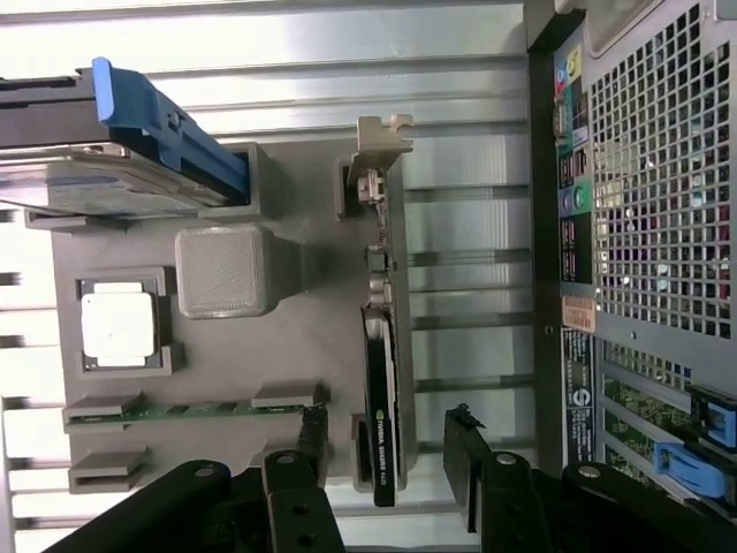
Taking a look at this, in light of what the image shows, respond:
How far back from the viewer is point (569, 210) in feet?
0.817

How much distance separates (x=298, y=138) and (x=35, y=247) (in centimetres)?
18.2

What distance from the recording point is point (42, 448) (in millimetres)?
292

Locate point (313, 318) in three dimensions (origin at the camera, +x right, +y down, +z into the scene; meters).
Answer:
(-0.033, 0.023, 0.280)

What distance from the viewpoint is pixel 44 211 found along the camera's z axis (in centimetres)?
22.5

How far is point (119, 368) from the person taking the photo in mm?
270

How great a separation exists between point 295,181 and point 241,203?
1.84 inches

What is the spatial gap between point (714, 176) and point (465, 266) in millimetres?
150

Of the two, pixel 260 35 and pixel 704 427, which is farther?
pixel 260 35

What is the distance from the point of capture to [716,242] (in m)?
0.143

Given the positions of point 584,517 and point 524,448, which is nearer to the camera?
point 584,517

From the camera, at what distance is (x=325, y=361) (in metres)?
0.282

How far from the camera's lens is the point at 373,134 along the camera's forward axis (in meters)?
0.155

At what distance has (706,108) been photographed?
5.78 inches

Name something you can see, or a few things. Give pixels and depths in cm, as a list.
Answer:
- thin dark green-black gpu card (385, 346): 20.3 cm

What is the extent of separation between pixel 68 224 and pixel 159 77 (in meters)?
0.109

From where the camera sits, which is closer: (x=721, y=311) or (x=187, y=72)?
(x=721, y=311)

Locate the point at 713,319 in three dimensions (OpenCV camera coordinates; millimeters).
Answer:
(113, 12, 147)
